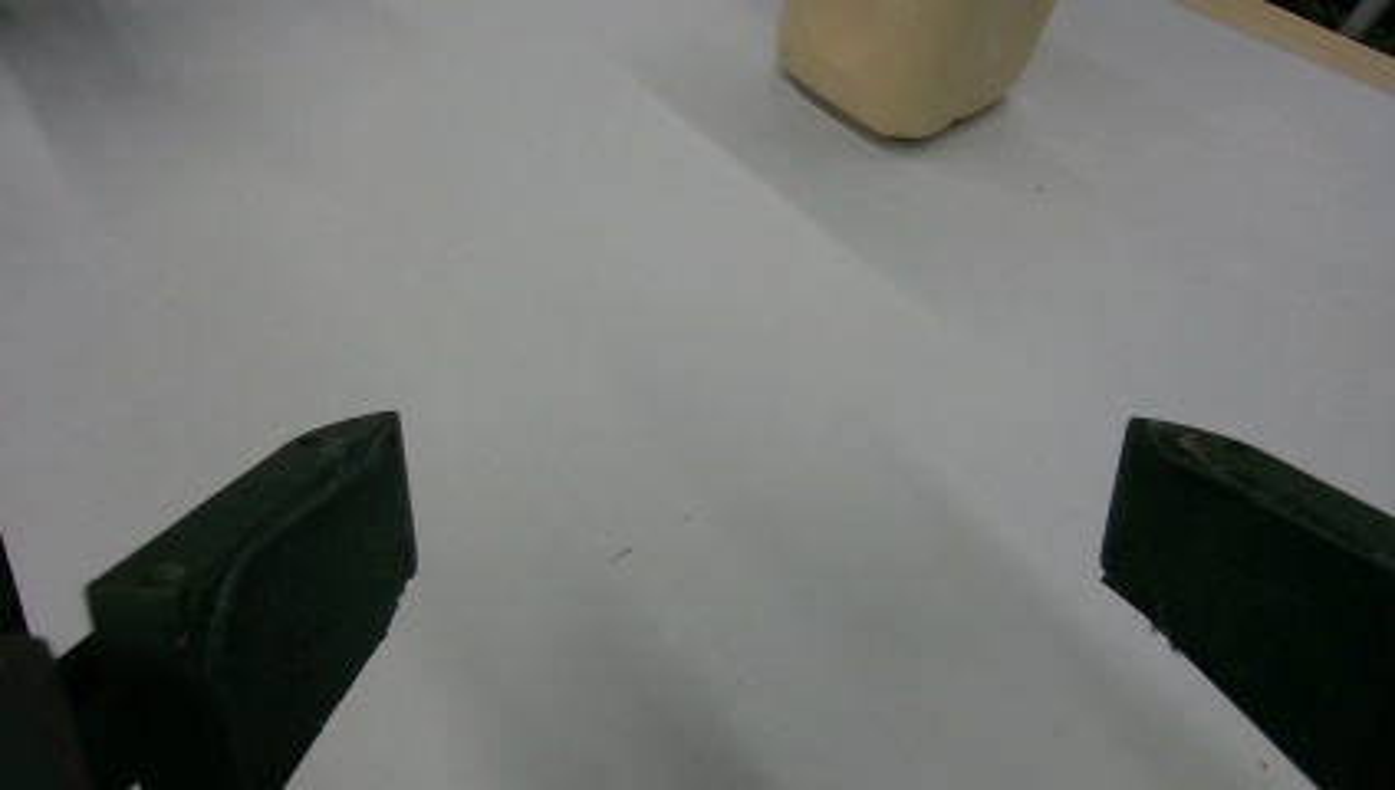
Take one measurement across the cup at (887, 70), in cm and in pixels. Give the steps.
Real size ~ 9.1 cm
Opposite edges: (784, 70), (1021, 70)
Size in pixels = 1021 - 784 = 237 px
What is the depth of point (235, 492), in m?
0.068
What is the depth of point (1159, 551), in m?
0.079
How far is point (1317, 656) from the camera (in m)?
0.065
